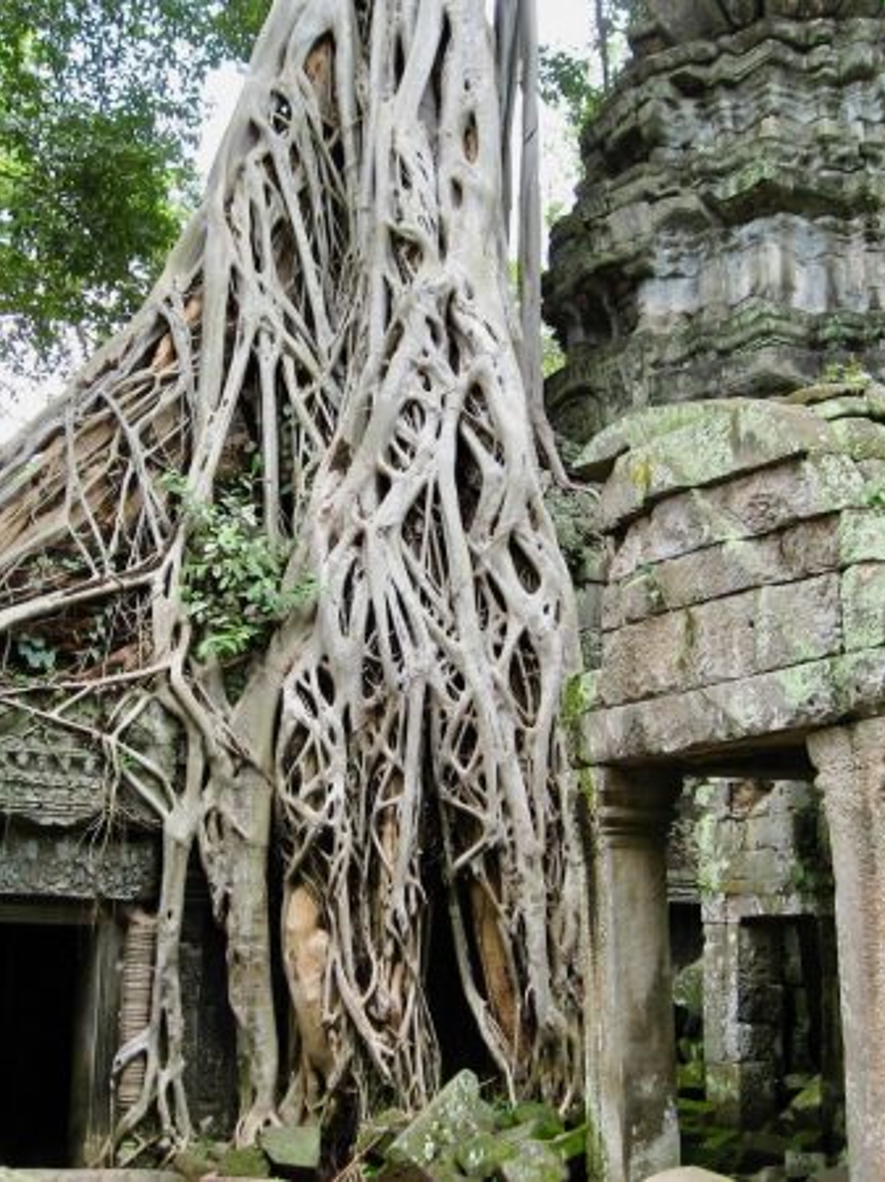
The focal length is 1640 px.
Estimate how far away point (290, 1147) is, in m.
6.398
